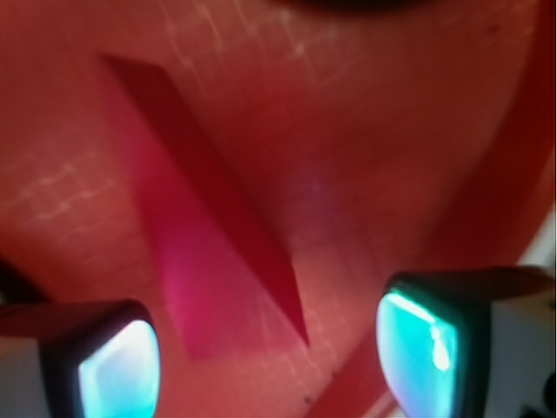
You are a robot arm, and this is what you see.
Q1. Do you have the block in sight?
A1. yes

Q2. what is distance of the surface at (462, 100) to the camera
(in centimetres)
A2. 7.6

